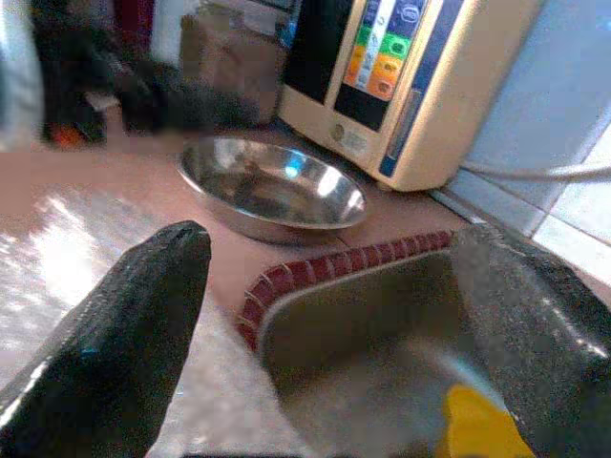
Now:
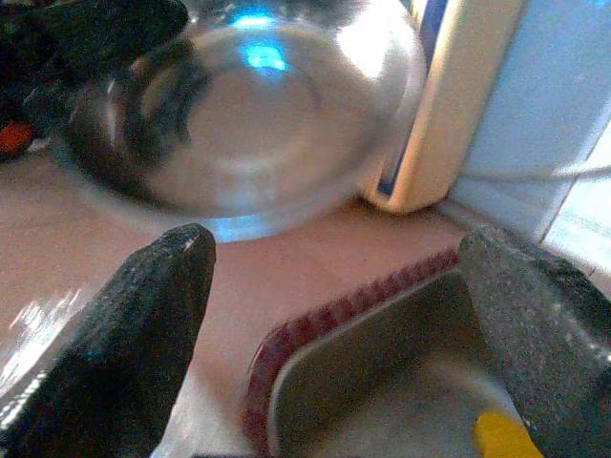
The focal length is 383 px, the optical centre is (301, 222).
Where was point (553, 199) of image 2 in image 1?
[545, 199]
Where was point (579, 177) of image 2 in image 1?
[572, 179]
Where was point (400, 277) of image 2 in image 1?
[392, 247]
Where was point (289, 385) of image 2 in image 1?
[280, 319]
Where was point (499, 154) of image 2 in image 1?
[500, 150]
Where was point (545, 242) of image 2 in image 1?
[532, 239]
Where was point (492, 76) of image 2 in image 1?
[502, 72]
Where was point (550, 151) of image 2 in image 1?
[548, 152]
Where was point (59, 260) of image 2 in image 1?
[77, 182]
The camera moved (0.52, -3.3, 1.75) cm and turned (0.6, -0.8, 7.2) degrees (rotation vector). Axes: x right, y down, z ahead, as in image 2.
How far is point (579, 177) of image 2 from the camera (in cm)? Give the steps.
Match in image 1: (572, 179)
Lens distortion: small
With the camera's turn undone = (572, 179) rotated by (-0.6, 0.8, -7.2) degrees = (572, 148)
Parallax in y = 148 - 177 = -29 px
Pixels from centre = 148 - 222 = -74 px
Depth = (focal length * move down - pixels from centre * move ahead) / parallax = (383 * (-3.3) - (-74) * 1.75) / (-29) = (-1263.9 - (-129.5)) / (-29) = -1134.4 / (-29) = 39.1 cm
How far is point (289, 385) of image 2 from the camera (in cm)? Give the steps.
Match in image 1: (280, 319)
Lens distortion: small
With the camera's turn undone = (280, 319) rotated by (-0.6, 0.8, -7.2) degrees = (298, 325)
Parallax in y = 325 - 385 = -60 px
Pixels from centre = 325 - 222 = 103 px
Depth = (focal length * move down - pixels from centre * move ahead) / parallax = (383 * (-3.3) - 103 * 1.75) / (-60) = (-1263.9 - 180.25) / (-60) = -1444.15 / (-60) = 24.1 cm
